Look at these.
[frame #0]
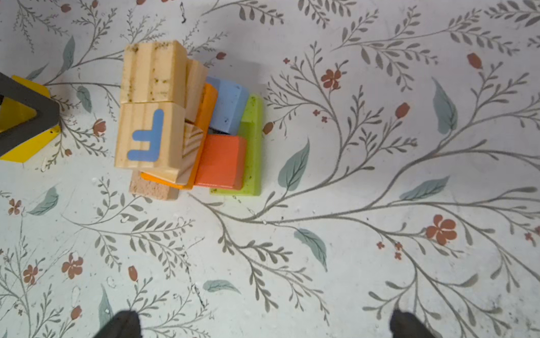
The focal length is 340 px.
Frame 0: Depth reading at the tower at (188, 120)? Roughly 0.185 m.
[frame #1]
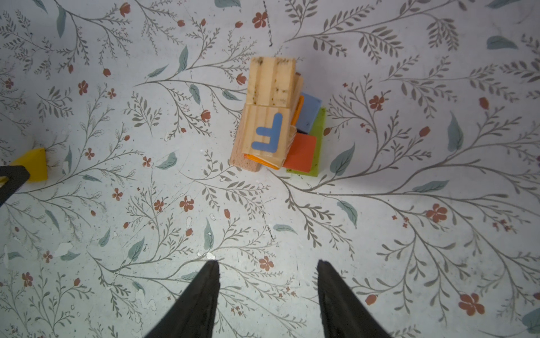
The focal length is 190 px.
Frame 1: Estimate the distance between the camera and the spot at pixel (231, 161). Roughly 0.187 m.
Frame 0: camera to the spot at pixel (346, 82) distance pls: Roughly 0.219 m.
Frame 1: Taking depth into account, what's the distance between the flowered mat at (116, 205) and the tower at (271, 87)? Roughly 0.233 m.
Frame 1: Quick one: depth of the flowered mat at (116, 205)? Roughly 0.228 m.
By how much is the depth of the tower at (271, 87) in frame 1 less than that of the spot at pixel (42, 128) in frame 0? 0.115 m.
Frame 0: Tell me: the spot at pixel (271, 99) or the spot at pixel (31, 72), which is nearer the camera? The spot at pixel (271, 99).
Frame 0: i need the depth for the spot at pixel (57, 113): Roughly 0.245 m.
